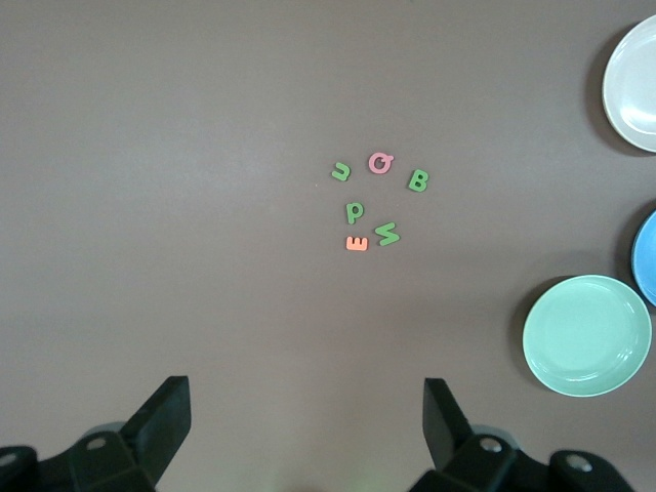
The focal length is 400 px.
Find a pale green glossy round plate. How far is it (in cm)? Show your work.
Location: (588, 325)
Edge pixels: (587, 276), (587, 396)
Apparent size = 396 - 276 = 120 px
True size ≈ 19.4 cm
Depth = focal length * true size / apparent size = 400 * 19.4 / 120 = 64.7 cm
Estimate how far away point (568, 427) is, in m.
0.662
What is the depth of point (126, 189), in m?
0.632
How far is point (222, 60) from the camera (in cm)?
60.4
